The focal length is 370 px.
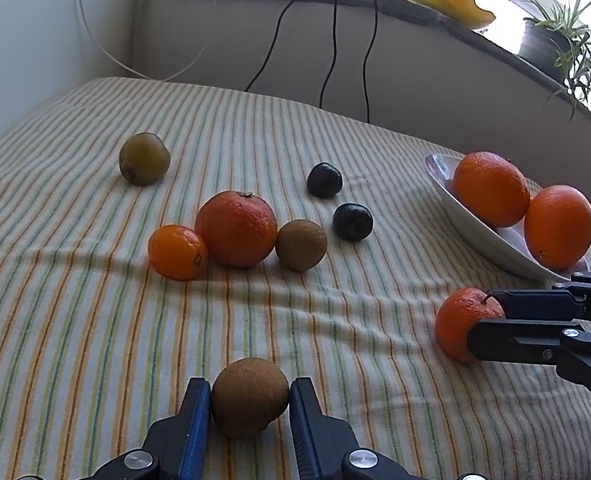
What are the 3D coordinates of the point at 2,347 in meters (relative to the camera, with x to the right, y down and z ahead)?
(-0.112, 0.038, 0.106)

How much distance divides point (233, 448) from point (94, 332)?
0.069m

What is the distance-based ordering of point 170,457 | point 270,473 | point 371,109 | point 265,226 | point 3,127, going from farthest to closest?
1. point 371,109
2. point 3,127
3. point 265,226
4. point 270,473
5. point 170,457

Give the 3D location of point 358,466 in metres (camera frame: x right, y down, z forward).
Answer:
(0.015, 0.048, 0.070)

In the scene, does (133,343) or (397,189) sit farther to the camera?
(397,189)

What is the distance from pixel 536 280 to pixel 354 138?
9.07 inches

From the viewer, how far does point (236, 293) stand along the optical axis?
0.533 ft

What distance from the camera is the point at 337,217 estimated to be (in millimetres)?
221

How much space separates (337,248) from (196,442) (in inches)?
5.95

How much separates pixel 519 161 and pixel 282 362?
73.1cm

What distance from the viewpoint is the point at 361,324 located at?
0.171 m

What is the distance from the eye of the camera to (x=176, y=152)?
0.267m

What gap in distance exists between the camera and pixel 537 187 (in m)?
0.507

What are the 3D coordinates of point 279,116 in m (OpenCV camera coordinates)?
(-0.015, -0.129, 0.378)

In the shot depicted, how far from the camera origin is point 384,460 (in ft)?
0.236

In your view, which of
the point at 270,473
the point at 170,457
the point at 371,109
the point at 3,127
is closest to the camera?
the point at 170,457

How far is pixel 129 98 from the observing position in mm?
343

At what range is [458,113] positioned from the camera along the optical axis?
60.6cm

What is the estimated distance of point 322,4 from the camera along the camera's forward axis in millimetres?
488

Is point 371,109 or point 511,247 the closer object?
point 511,247

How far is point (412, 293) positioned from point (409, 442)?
9.1cm
